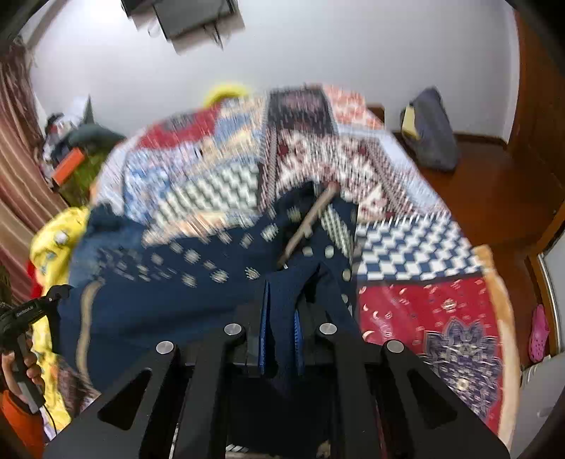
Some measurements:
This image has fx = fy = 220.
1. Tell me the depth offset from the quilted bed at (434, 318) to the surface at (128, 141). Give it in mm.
approximately 382 millimetres
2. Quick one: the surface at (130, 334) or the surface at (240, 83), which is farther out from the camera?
the surface at (240, 83)
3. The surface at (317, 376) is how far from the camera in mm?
approximately 65 millimetres
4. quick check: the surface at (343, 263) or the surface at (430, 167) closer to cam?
the surface at (343, 263)
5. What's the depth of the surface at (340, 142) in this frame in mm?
approximately 373 millimetres
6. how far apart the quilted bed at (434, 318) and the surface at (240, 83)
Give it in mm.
approximately 1345 millimetres
